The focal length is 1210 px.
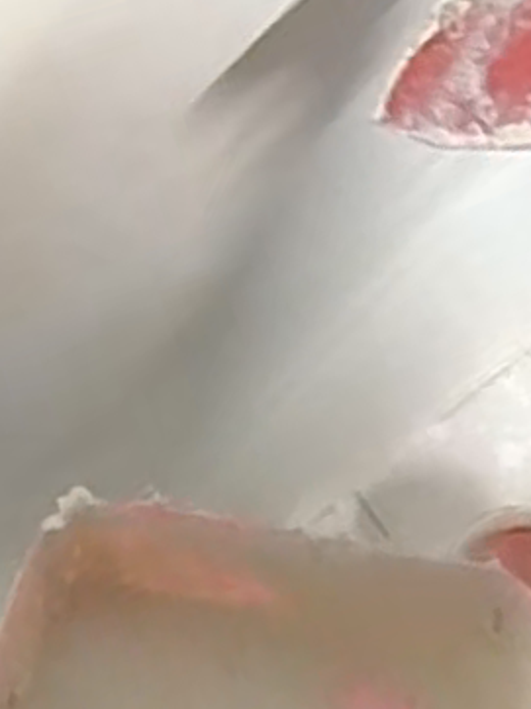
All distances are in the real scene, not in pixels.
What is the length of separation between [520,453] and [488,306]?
0.195 meters

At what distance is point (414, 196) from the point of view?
94.8 centimetres

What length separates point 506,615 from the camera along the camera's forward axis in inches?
17.96

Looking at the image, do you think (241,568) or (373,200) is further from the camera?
(373,200)

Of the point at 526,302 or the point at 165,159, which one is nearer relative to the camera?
the point at 165,159

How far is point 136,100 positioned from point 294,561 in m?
0.216

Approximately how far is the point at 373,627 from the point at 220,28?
10.48 inches

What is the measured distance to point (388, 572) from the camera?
1.534 feet

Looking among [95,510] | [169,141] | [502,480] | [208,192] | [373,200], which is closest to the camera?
[95,510]

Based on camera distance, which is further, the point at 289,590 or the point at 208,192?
the point at 208,192

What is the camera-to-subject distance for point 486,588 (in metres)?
0.458

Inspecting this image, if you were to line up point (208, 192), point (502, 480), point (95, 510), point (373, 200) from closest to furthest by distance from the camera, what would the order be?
point (95, 510) < point (208, 192) < point (373, 200) < point (502, 480)

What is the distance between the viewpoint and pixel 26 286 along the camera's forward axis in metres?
0.646

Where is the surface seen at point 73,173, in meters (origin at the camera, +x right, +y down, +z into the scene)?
(-0.090, -0.085, 0.573)

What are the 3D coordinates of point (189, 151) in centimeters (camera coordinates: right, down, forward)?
(-3.9, -10.3, 61.9)

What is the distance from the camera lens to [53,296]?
67.7 centimetres

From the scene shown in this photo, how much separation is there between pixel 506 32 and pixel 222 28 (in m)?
0.138

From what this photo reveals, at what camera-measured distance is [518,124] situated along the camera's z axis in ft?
1.501

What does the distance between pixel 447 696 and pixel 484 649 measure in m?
0.024

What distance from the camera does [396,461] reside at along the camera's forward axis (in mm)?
1586

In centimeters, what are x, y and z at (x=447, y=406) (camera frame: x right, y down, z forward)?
(23.7, 6.7, 158.7)

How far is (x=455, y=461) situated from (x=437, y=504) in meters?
0.059

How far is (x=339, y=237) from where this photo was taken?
0.899m
